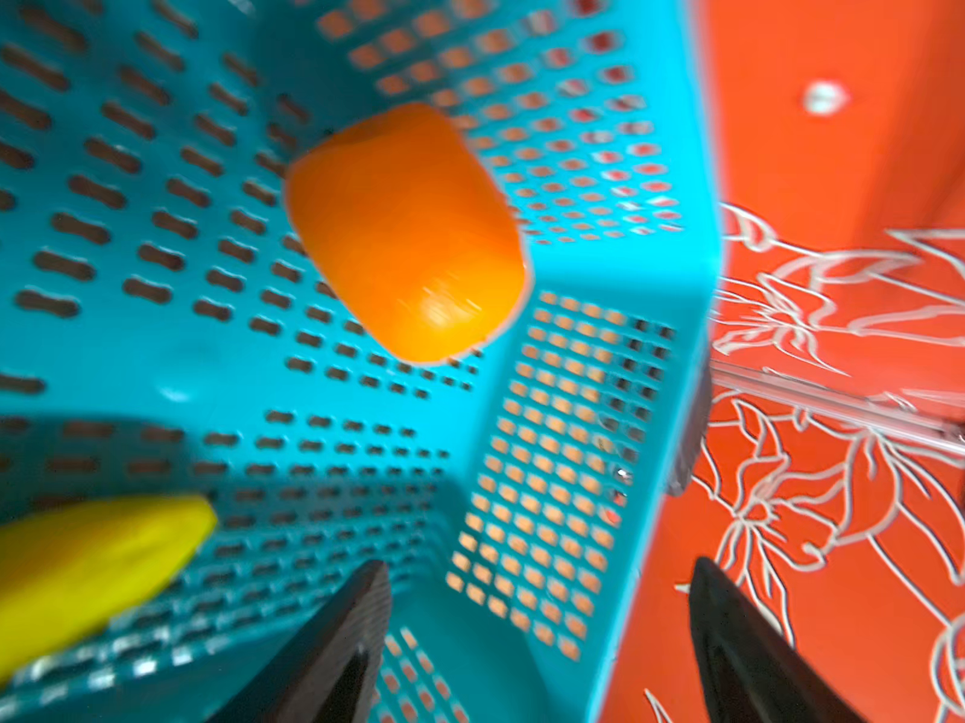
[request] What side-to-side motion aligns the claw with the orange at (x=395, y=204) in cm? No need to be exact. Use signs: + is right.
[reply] -3
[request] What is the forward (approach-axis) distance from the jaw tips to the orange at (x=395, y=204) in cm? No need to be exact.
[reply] 4
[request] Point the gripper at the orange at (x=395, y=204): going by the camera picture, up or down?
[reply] up
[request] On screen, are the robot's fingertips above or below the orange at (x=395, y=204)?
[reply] below
